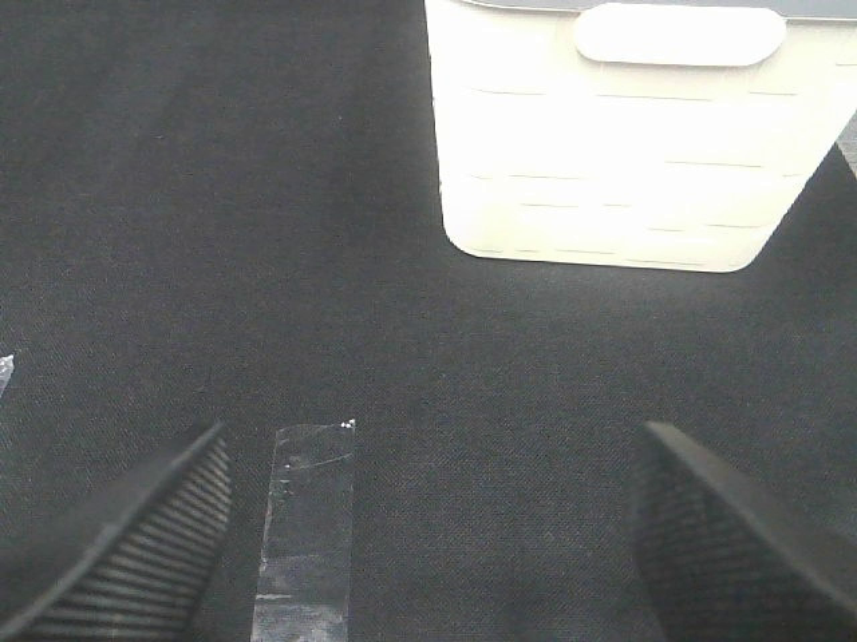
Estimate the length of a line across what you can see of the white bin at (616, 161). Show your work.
Physical size ≈ 19.9 cm
Edges: (435, 136), (838, 136)
Size in the image = 838 − 435 = 403 px
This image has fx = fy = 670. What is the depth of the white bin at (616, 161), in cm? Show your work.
Distance = focal length × physical size / size in the image = 670 × 19.9 / 403 = 33.1 cm
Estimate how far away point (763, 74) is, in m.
0.30
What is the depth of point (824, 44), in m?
0.29
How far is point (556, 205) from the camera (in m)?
0.39
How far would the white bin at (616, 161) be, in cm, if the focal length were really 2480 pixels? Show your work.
Distance = focal length × physical size / size in the image = 2480 × 19.9 / 403 = 122.5 cm
